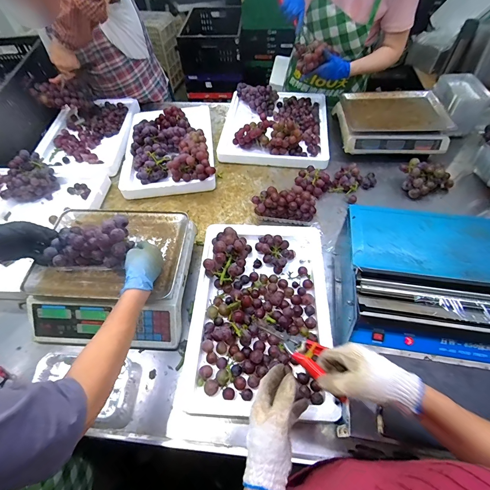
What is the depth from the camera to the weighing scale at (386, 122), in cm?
104.9
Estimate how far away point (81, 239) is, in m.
0.583
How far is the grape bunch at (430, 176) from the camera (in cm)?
89.5
